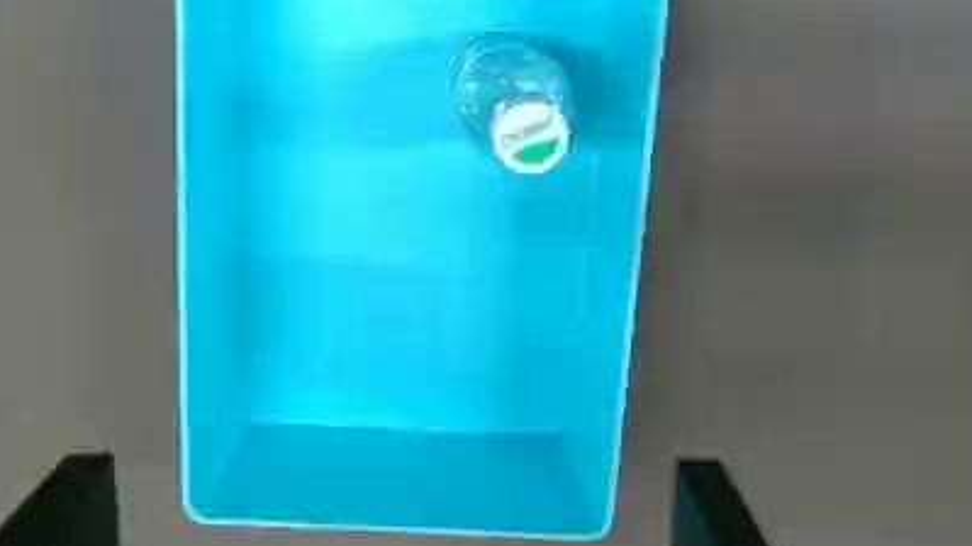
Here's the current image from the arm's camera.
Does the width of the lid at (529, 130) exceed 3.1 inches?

No.

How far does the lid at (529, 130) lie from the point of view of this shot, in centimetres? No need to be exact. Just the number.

40

